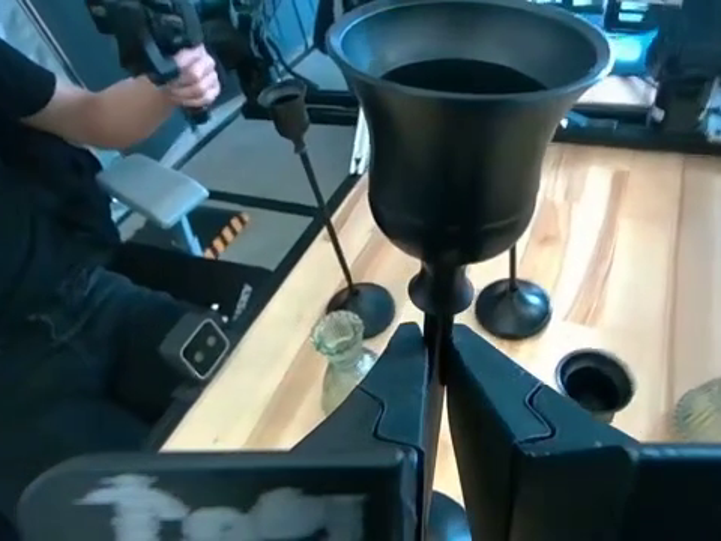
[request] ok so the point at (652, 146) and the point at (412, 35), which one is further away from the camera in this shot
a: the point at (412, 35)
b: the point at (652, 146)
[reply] b: the point at (652, 146)
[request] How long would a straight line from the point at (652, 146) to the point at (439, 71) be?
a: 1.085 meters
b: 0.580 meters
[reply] b: 0.580 meters
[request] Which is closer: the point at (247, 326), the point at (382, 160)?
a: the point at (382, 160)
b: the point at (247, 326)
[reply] a: the point at (382, 160)
